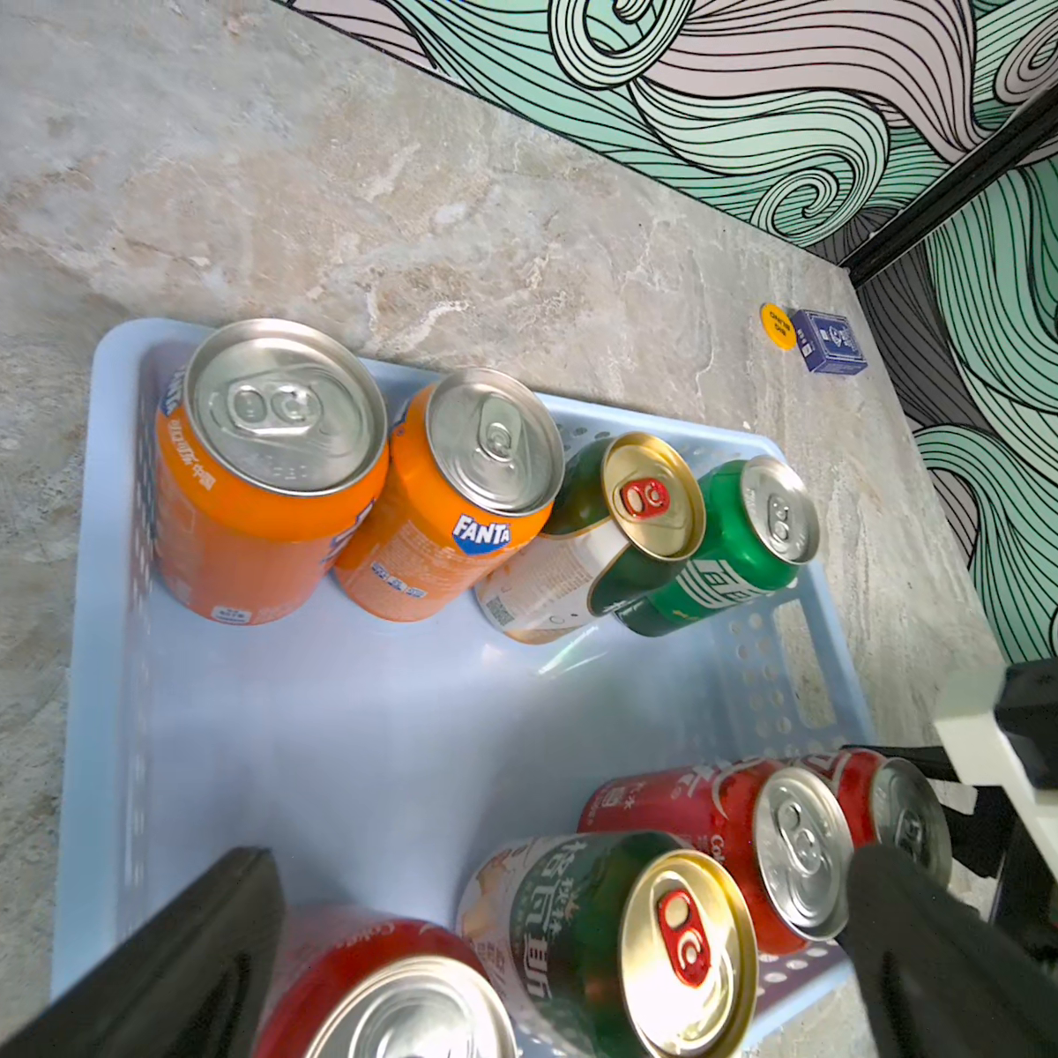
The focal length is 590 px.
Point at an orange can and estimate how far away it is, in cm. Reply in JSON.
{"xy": [475, 438], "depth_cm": 20.4}
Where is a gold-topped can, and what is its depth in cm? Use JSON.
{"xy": [615, 541], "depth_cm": 22.9}
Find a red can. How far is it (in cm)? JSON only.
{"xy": [757, 813], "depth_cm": 21.2}
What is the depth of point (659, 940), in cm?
17.5
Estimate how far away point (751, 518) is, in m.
0.28
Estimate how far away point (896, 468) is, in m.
0.64
